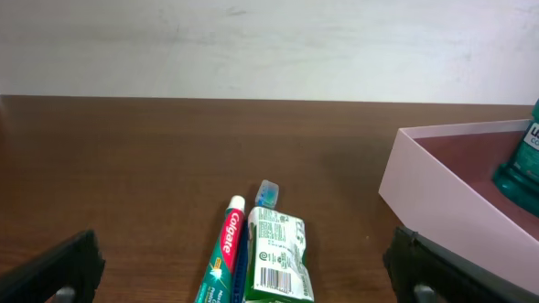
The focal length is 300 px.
Compute the distance between the fingertips and the box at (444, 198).
[A] 131 millimeters
[B] 429 millimeters
[C] 237 millimeters
C
How far are the tips of the gripper jaws from the blue Listerine bottle at (515, 178)?
[A] 412 millimeters
[B] 654 millimeters
[C] 1038 millimeters
[D] 1647 millimeters
A
